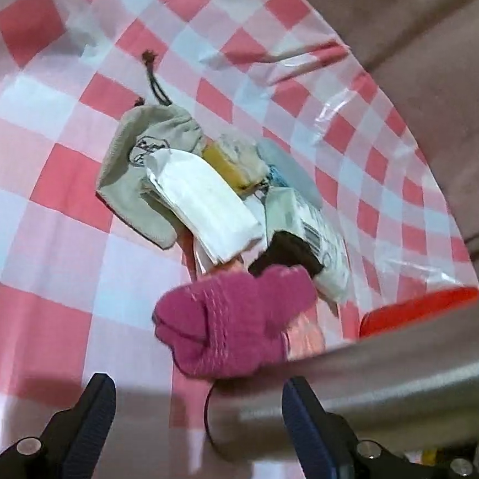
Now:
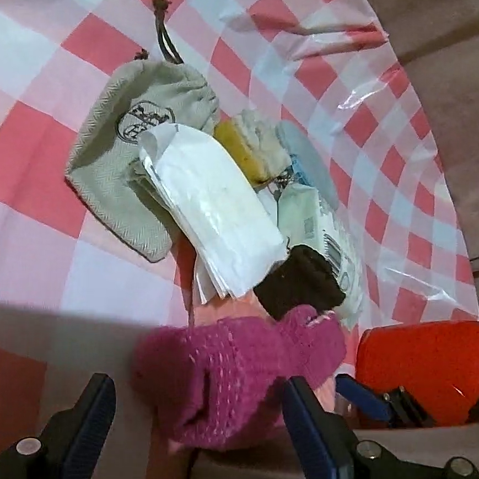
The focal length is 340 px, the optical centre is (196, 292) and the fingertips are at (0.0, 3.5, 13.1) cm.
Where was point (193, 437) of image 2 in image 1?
[203, 365]
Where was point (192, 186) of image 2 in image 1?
[185, 189]
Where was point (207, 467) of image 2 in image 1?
[221, 404]
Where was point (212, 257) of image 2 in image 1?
[204, 236]
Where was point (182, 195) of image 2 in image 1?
[178, 196]
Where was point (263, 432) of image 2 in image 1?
[255, 354]
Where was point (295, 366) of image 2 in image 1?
[272, 302]
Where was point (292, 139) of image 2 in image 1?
[271, 153]
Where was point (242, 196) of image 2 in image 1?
[224, 194]
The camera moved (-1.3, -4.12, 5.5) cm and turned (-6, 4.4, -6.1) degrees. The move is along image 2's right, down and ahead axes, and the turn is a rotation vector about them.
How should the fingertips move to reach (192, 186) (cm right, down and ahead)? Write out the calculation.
Match in image 1: (185, 189)
Lens distortion: small
Without the rotation = (185, 189) rotated by (6, -4.4, 6.1) degrees = (171, 146)
Disparity in y = 146 - 186 = -40 px
Pixels from centre = 146 - 292 = -146 px
Depth = (focal length * move down - pixels from centre * move ahead) / disparity = (340 * (-4.12) - (-146) * 5.5) / (-40) = (-1400.8 - (-803)) / (-40) = -597.8 / (-40) = 14.9 cm
Right of the camera: about -0.2 cm
Down from the camera: about -4.8 cm
Offset = (right, down, depth) - fingertips = (-0.2, -4.8, 14.9) - (0.0, 3.5, 13.1) = (-0.2, -8.3, 1.8) cm
Between the fingers? no
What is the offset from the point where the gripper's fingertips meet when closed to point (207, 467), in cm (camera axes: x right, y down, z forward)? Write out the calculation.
Match in image 1: (221, 404)
Lens distortion: too large to triangulate
Depth by eye: about 15.1 cm
Right of the camera: about 0.5 cm
Down from the camera: about 8.6 cm
Offset = (right, down, depth) - fingertips = (0.5, 8.6, 15.1) - (0.0, 3.5, 13.1) = (0.5, 5.1, 2.0) cm
Between the fingers? no
